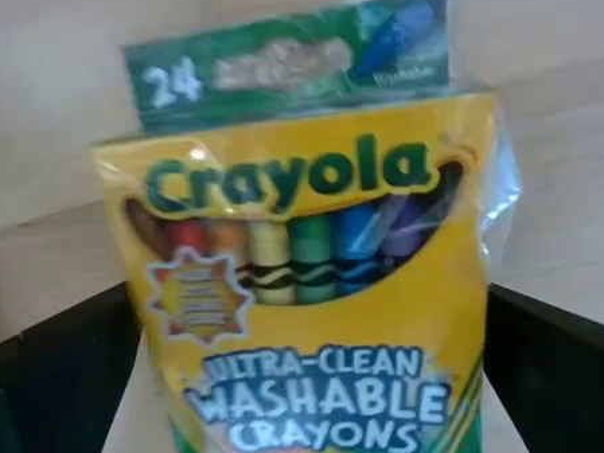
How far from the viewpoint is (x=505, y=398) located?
90mm

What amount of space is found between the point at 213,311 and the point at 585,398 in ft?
0.209

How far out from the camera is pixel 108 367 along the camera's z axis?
82 millimetres

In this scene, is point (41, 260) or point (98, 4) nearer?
point (98, 4)

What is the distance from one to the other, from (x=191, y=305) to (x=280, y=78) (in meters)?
0.053

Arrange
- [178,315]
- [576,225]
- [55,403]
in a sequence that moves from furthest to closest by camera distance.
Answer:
[576,225] → [178,315] → [55,403]

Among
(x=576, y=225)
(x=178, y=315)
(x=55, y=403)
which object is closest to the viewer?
(x=55, y=403)

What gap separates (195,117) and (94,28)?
1.29 inches

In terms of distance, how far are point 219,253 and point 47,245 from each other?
0.069m

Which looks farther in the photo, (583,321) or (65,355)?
(583,321)

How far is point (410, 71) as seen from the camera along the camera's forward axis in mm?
95

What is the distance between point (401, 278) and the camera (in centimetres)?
8.1

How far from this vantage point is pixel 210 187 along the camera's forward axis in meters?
0.078

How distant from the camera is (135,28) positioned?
98 mm

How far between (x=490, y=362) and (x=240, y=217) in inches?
2.37

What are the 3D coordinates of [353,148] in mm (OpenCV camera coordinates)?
(8, -13, 75)

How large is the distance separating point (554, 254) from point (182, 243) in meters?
0.093

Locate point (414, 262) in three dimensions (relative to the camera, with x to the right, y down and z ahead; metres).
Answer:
(0.020, 0.006, 0.080)

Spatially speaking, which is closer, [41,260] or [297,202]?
[297,202]

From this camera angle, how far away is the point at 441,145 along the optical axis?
0.241ft

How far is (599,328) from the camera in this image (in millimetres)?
84

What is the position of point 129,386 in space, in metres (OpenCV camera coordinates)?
(-0.055, 0.051, 0.134)

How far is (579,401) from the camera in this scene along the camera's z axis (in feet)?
0.240
